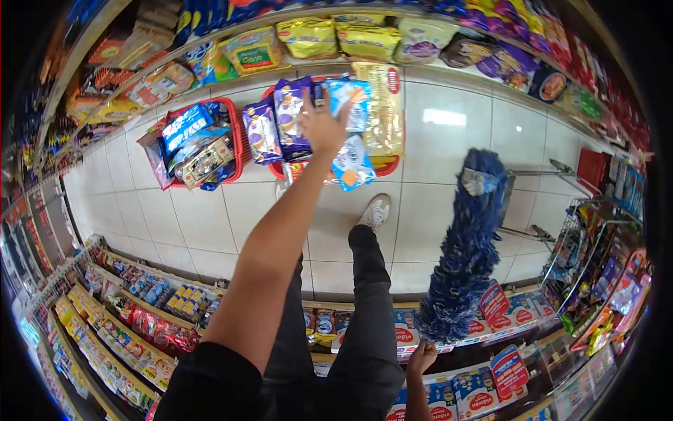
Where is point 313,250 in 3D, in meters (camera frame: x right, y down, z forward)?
(-0.073, 0.180, 0.988)

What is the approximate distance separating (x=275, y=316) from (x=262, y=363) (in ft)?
0.187

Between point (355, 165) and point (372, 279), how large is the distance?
33.4 centimetres

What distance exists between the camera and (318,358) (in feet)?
2.625

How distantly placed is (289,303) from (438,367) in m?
1.229

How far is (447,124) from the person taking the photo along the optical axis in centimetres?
69.6

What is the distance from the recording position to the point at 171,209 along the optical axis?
3.482 feet

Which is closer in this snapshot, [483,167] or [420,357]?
[483,167]

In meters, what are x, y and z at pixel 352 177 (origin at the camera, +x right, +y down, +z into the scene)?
(0.052, -0.075, 0.480)

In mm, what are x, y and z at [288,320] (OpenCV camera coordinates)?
(-90, 243, 430)

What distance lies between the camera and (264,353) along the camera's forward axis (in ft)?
0.565

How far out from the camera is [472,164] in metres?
0.305

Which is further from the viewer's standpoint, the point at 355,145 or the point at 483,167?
the point at 355,145

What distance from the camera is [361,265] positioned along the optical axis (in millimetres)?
684

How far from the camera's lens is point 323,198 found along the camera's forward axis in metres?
0.904

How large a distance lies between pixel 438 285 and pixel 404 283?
0.721 meters

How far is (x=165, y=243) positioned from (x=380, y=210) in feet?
4.436

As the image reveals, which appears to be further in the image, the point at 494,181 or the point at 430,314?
the point at 430,314

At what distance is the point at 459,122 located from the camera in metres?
0.682

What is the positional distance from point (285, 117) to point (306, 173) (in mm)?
218

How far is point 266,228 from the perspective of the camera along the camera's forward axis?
27.0 centimetres
